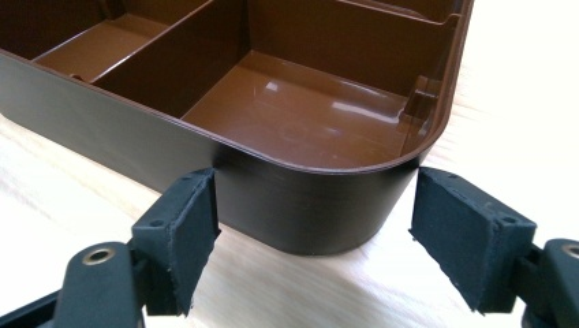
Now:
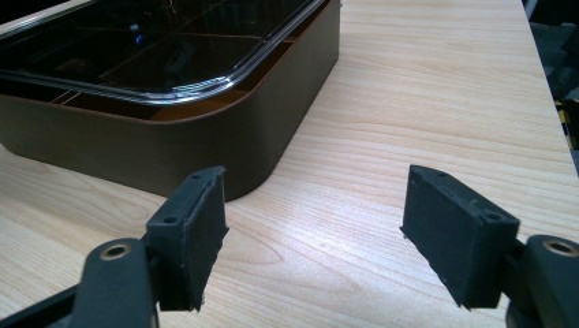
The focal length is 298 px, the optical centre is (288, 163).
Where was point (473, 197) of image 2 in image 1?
on the gripper
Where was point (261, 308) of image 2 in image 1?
[342, 310]
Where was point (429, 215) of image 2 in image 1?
on the gripper
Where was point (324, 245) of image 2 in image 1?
[410, 244]
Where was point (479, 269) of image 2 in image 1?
on the gripper
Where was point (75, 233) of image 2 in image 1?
[112, 184]
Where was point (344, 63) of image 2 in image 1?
hidden
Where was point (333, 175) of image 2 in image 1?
hidden
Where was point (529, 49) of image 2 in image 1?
out of view
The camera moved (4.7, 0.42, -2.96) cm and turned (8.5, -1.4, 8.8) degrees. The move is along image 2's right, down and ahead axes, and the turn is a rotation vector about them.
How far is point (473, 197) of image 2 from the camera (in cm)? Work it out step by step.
Same point in image 1: it moves with the camera, so can't triangulate
Depth by eye ~ 7.5 cm
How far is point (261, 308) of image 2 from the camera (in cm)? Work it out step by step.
Same point in image 1: (342, 310)
Lens distortion: small
Without the rotation = (342, 310) rotated by (-8.5, 1.4, -8.8) degrees = (382, 359)
Shift in x = 382 - 261 = 121 px
Pixels from centre = 382 - 288 = 94 px
Depth = (focal length * move right - pixels from centre * move ahead) / shift = (298 * 4.7 - 94 * (-2.96)) / 121 = (1400.6 - (-278.24)) / 121 = 1678.84 / 121 = 13.9 cm
